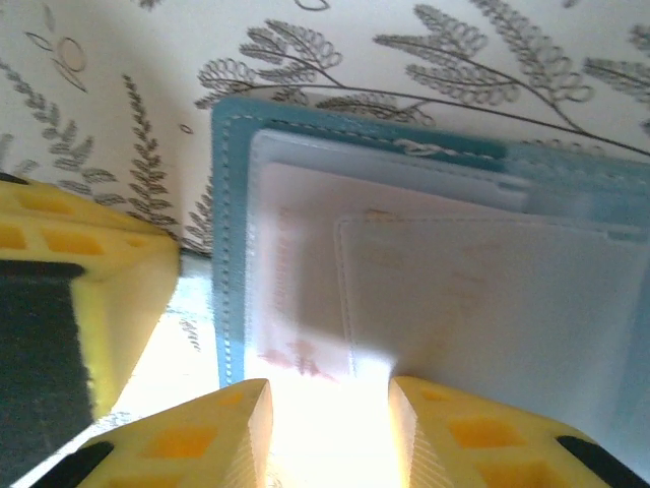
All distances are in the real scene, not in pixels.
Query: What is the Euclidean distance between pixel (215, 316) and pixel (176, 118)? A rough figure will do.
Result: 5 cm
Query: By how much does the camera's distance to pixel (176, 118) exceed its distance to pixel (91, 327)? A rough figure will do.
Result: 2 cm
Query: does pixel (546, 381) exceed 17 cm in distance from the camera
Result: No
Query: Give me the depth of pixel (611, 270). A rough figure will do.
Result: 7 cm
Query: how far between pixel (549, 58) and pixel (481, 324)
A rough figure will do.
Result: 5 cm
